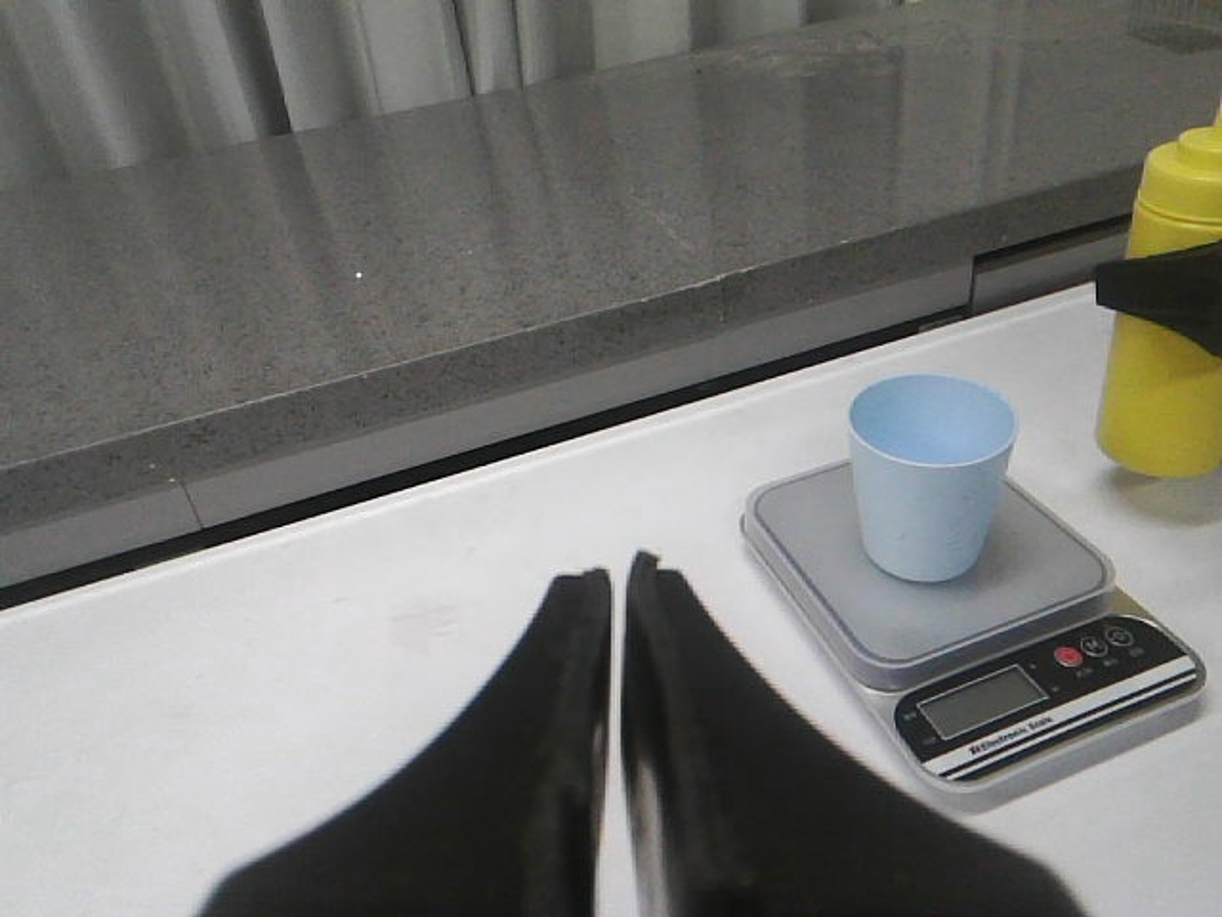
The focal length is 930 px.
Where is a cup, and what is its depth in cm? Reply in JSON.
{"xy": [928, 472], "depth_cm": 41.1}
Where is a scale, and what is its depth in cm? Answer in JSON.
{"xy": [1011, 698], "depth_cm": 42.2}
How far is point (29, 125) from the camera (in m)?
1.04
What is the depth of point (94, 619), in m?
0.56
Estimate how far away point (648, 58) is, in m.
1.23
